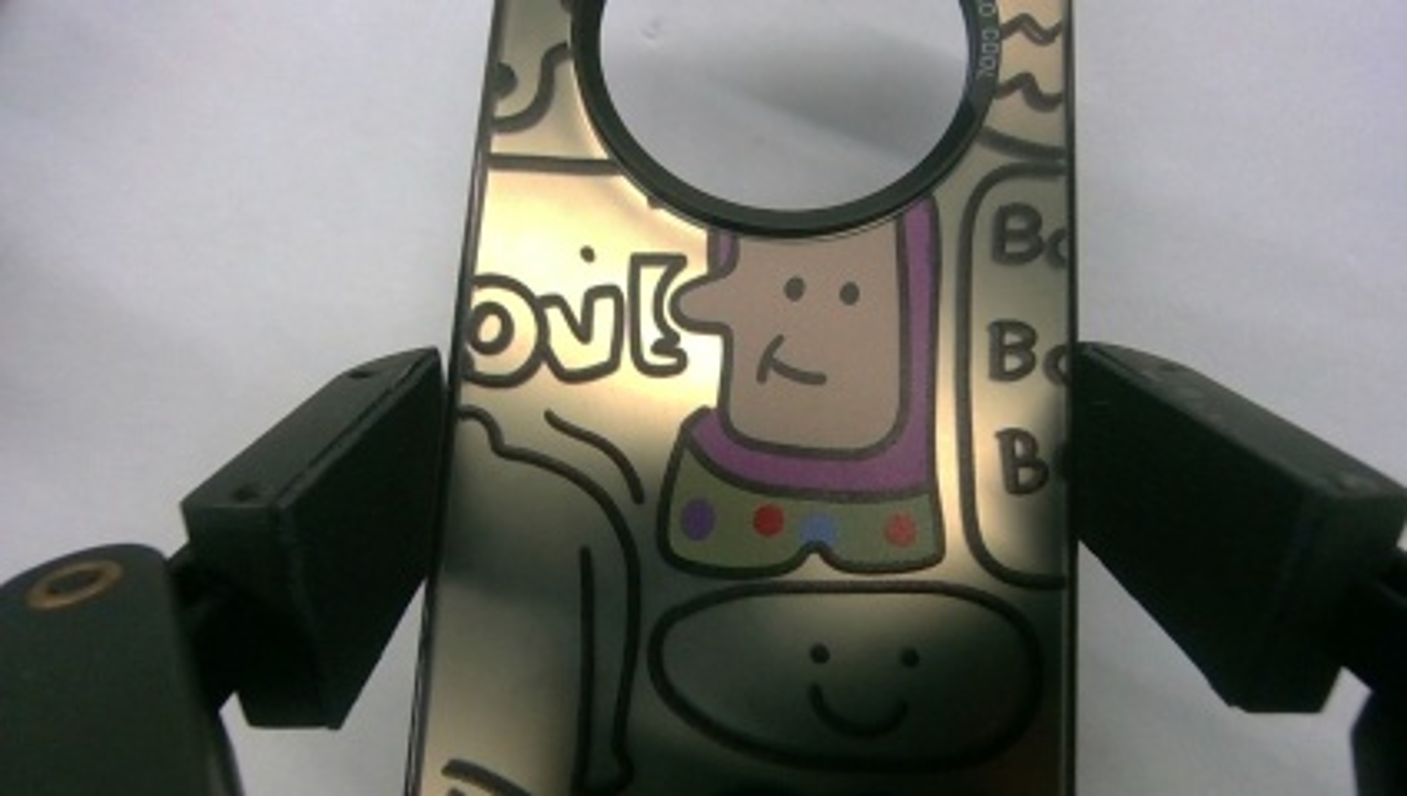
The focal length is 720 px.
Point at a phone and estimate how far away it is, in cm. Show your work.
Location: (748, 601)
Edge pixels: (459, 398), (1063, 398)
Span in the image = 1063 - 459 = 604 px
Physical span ≈ 6.8 cm
Distance from the camera = focal length · physical span / span in the image = 720 · 6.8 / 604 = 8.1 cm
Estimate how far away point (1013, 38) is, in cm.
8.6
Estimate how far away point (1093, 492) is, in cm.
8.2
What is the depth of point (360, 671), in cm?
6.8
